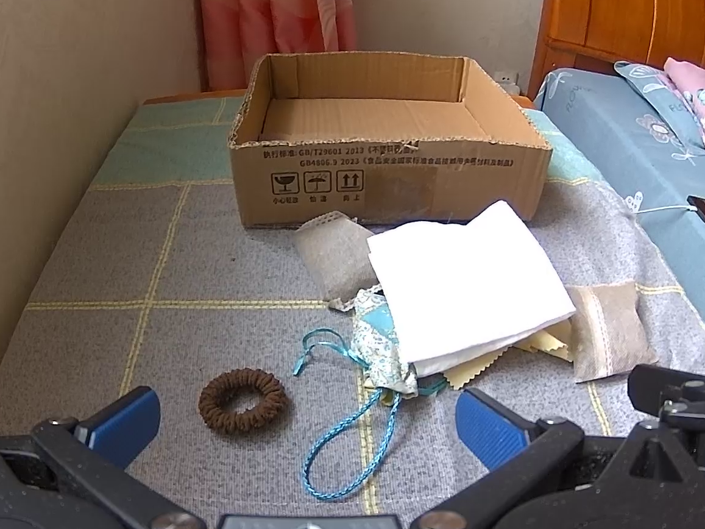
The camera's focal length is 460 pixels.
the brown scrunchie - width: 47 mm
